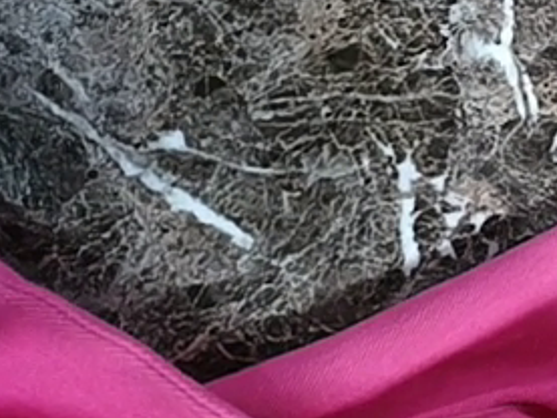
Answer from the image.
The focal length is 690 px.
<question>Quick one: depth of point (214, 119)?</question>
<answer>219 mm from the camera.</answer>
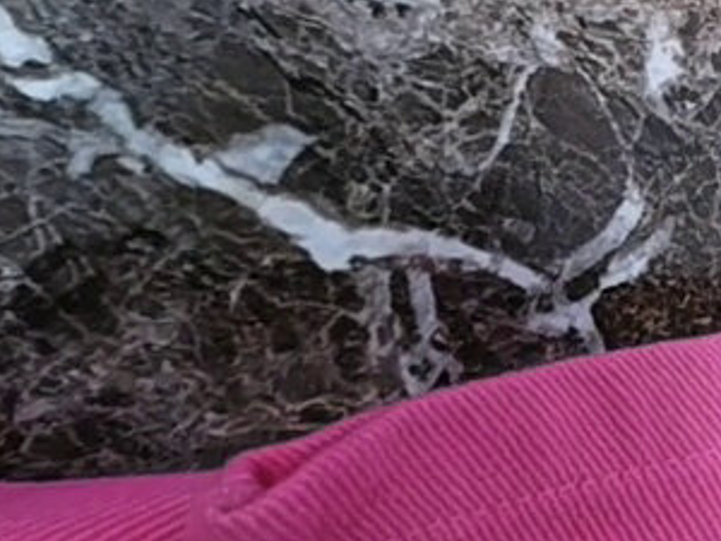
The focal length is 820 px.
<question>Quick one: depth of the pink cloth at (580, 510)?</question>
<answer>102 mm from the camera.</answer>
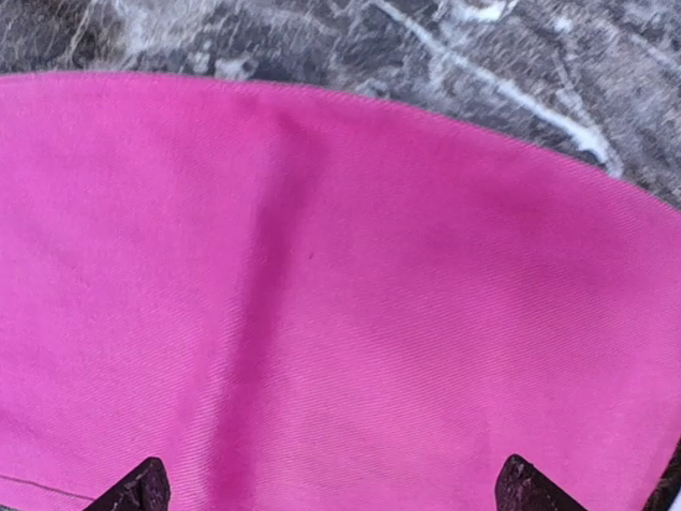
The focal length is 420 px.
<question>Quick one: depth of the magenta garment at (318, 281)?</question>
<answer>155 mm from the camera.</answer>
